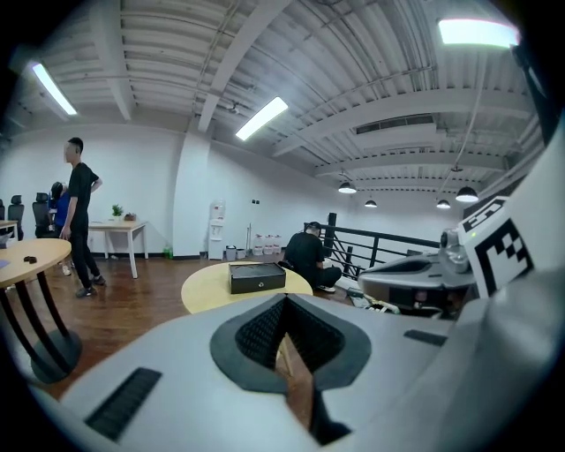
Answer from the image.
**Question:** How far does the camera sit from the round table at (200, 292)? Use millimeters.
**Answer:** 459 millimeters

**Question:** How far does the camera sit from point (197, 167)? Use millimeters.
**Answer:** 2276 millimeters

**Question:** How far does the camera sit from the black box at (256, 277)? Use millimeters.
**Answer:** 525 millimeters

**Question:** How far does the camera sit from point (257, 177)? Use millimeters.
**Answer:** 3322 millimeters

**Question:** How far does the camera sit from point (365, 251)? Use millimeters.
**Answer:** 4731 millimeters

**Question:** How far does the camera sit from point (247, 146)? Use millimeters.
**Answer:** 2995 millimeters

